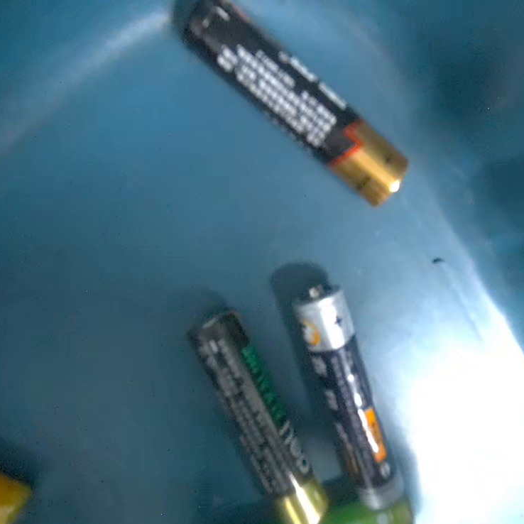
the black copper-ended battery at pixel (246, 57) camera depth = 8.2 cm.
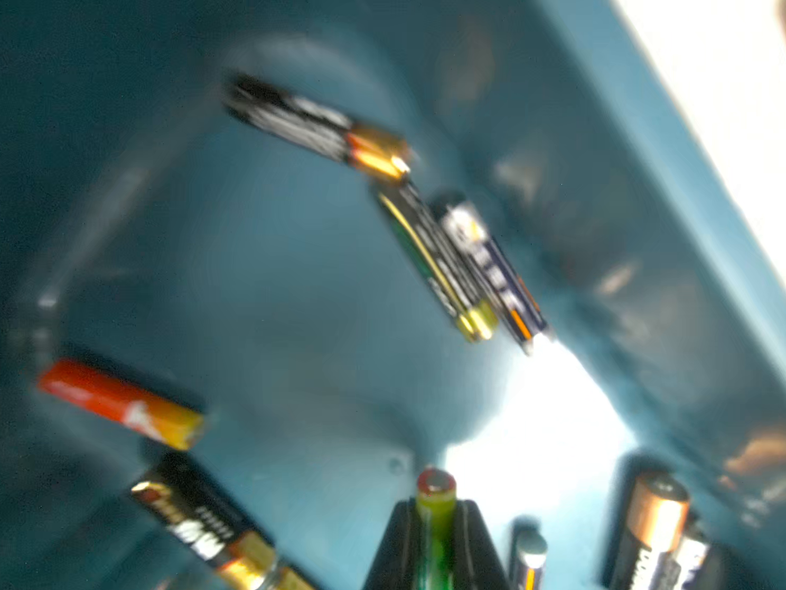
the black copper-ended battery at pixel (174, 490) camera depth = 11.1 cm.
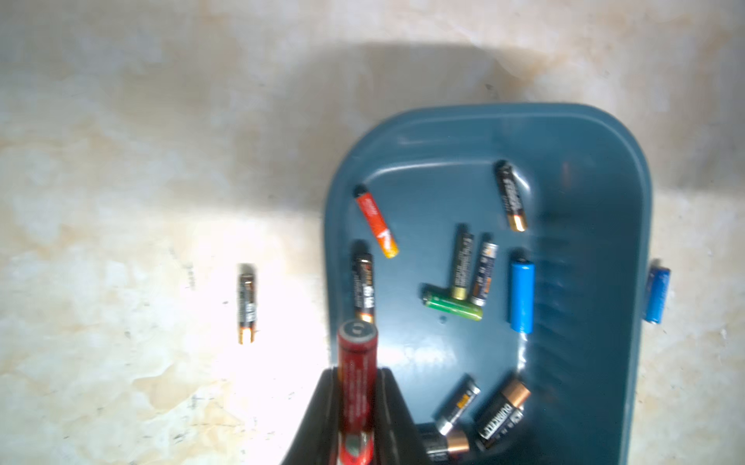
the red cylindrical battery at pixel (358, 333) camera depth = 8.0 cm.
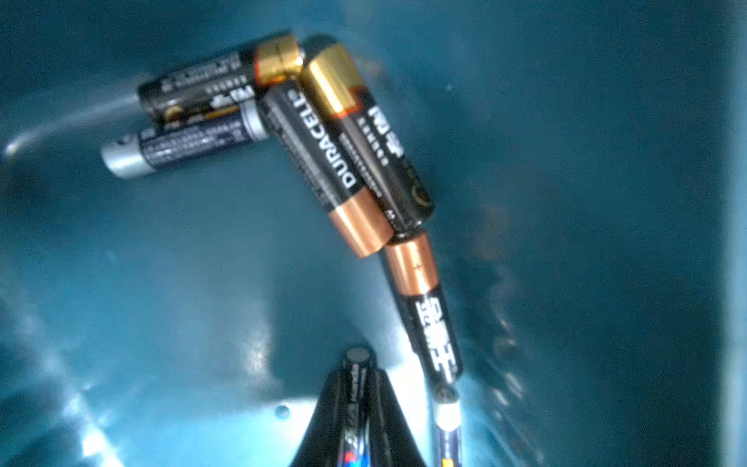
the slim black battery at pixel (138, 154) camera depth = 7.2 cm.
